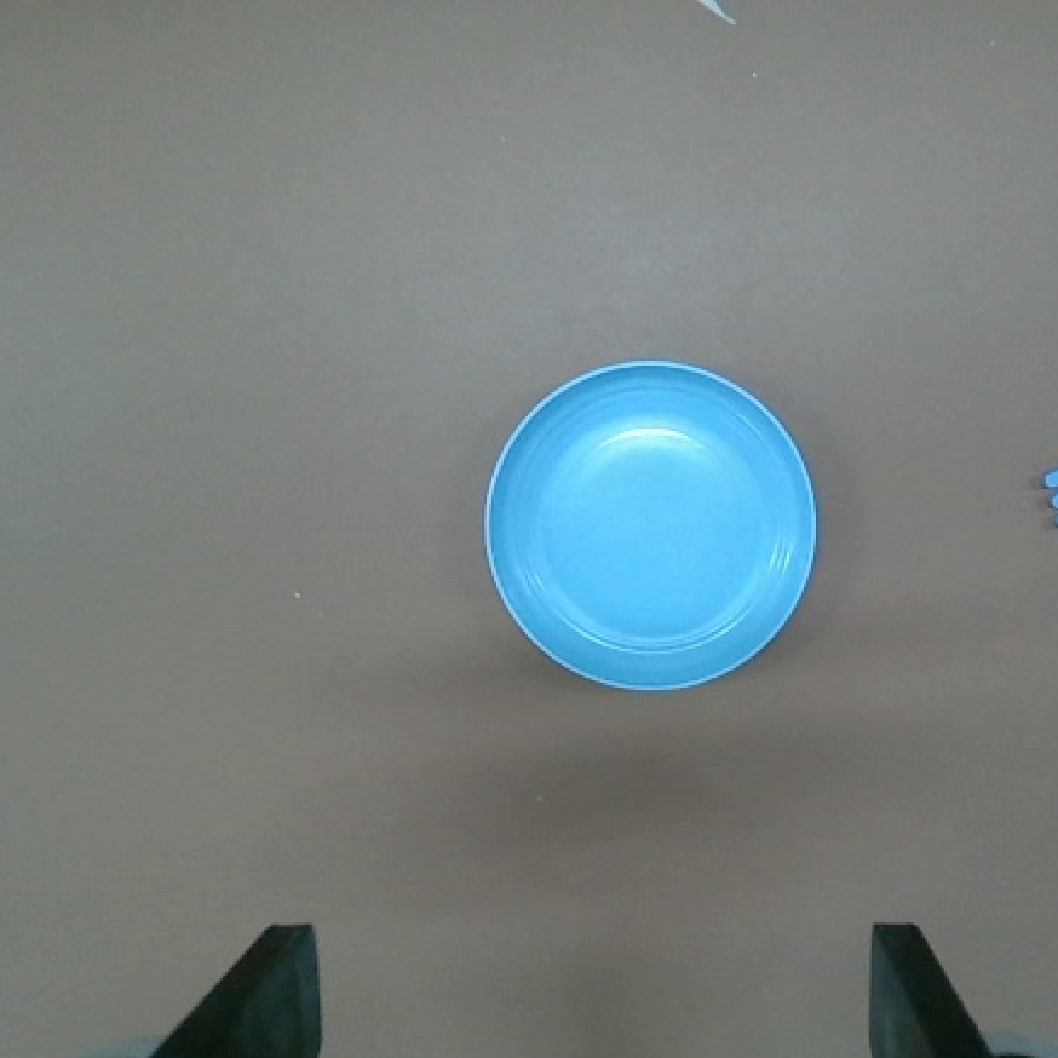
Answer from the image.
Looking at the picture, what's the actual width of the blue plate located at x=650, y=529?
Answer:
197mm.
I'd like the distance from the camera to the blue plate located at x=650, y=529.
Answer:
578mm.
